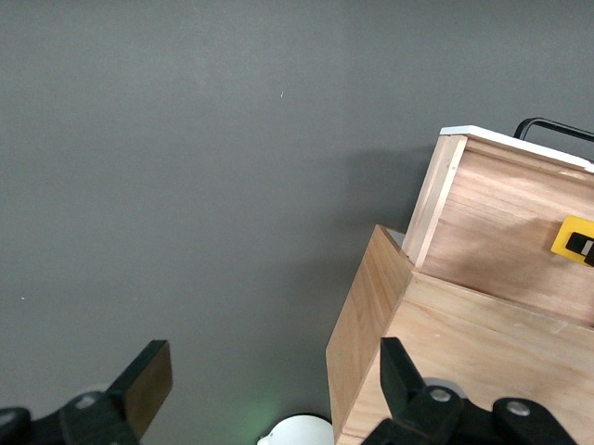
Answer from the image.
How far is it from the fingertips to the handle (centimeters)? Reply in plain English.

The distance separating the handle from the fingertips is 43.8 centimeters.

